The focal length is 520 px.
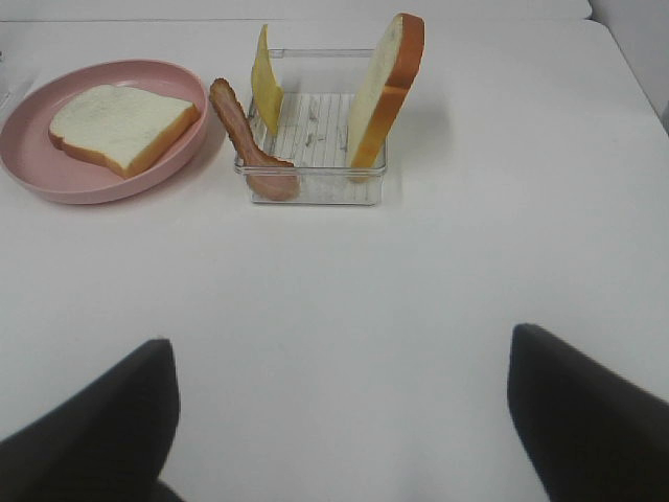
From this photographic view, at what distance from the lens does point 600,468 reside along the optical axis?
0.278 ft

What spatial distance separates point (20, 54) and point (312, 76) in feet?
1.25

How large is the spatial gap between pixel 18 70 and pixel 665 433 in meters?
0.74

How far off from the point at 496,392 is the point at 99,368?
0.929 ft

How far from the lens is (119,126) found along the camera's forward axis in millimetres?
521

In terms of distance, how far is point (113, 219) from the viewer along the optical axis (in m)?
0.48

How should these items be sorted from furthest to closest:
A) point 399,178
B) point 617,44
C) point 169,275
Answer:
point 617,44 > point 399,178 > point 169,275

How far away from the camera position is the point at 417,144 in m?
0.53

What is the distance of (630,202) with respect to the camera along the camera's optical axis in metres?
0.47

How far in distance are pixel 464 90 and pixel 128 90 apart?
0.37 meters

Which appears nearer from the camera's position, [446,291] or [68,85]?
[446,291]

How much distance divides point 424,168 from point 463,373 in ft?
0.69

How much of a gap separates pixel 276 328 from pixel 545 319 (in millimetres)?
203

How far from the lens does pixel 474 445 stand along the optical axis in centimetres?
33.9

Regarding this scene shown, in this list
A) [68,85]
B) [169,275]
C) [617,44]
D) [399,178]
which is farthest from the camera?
[617,44]

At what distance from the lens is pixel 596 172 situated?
493mm

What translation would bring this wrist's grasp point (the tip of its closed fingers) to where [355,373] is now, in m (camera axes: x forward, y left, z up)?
(0.252, -0.015, -0.070)

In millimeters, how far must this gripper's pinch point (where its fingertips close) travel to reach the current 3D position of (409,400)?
258

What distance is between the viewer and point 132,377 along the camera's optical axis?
97mm

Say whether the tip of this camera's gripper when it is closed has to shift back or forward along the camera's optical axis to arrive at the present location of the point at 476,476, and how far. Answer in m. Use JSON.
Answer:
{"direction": "forward", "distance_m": 0.206}

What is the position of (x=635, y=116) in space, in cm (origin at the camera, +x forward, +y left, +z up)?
(54.2, -30.9, 11.9)

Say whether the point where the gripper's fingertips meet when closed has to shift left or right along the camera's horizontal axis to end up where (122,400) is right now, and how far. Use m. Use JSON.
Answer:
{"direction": "left", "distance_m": 0.037}

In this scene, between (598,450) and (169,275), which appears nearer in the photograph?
(598,450)

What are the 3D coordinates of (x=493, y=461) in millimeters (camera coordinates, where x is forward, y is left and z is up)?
(332, -101, -145)

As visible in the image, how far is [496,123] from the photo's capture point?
544 mm

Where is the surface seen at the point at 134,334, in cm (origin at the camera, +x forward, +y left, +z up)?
(40.2, 15.3, -7.8)

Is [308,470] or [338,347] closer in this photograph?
[308,470]
